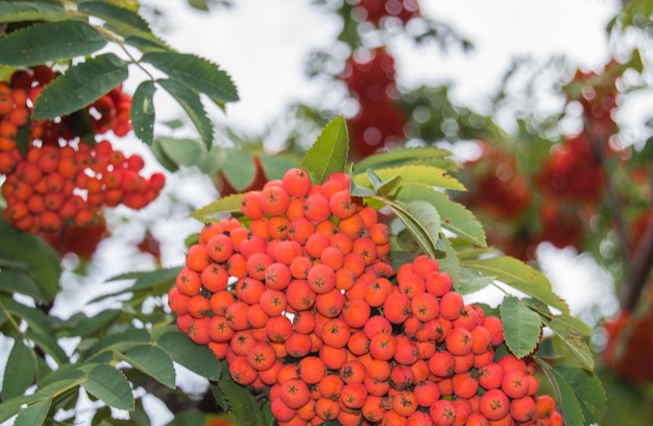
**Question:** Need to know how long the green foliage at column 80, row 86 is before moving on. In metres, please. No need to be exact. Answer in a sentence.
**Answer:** Tip to tip, the green foliage at column 80, row 86 measures about 0.04m.

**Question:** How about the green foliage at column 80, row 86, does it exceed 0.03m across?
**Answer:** No

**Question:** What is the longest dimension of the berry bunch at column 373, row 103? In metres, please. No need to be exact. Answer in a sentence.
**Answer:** Measured end to end, the berry bunch at column 373, row 103 is approximately 0.08m.

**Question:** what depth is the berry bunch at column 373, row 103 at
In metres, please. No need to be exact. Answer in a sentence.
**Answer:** The berry bunch at column 373, row 103 sits 1.00m from the camera.

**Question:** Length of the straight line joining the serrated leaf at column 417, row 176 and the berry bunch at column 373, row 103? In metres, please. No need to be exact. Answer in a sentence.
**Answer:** Going straight from the serrated leaf at column 417, row 176 to the berry bunch at column 373, row 103 covers 0.53m.

